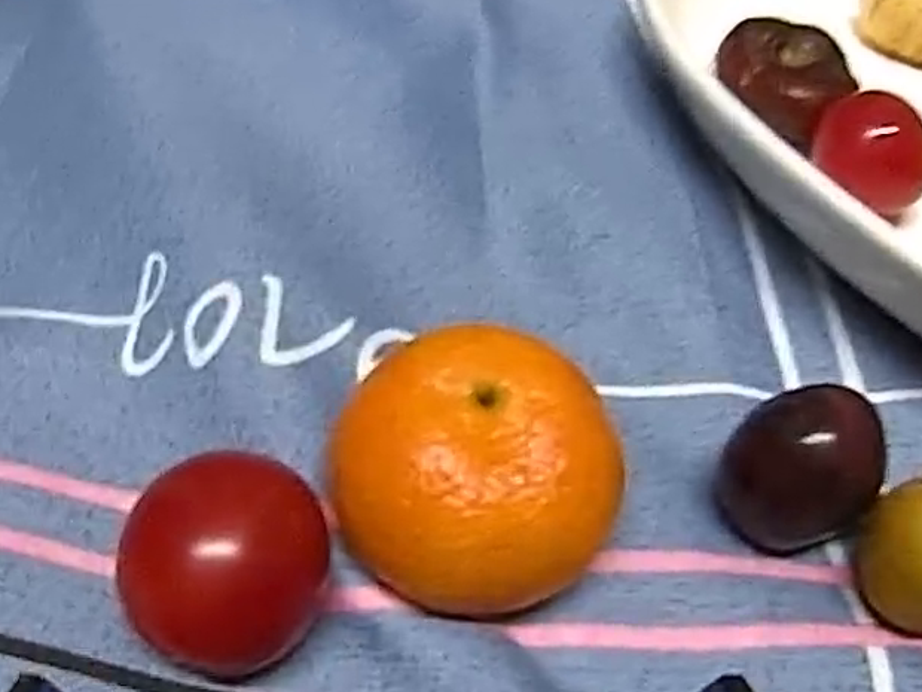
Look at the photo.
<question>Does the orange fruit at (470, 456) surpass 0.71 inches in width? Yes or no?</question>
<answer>yes</answer>
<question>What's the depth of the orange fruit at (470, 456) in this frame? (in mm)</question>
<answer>around 125 millimeters</answer>
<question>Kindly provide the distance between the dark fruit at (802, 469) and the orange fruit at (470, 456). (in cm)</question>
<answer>around 5.7 centimeters</answer>
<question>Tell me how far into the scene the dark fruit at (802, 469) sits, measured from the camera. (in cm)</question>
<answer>around 13.7 centimeters</answer>
